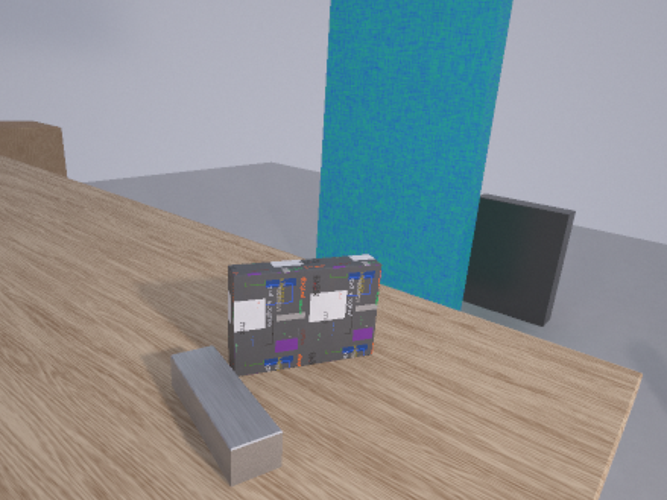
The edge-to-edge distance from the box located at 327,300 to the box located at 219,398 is 14 millimetres.
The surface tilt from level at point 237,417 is 0°.
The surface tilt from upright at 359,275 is 0°.
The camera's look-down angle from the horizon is 19°.
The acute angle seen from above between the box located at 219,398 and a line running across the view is 57°.
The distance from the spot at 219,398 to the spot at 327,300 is 130 millimetres.
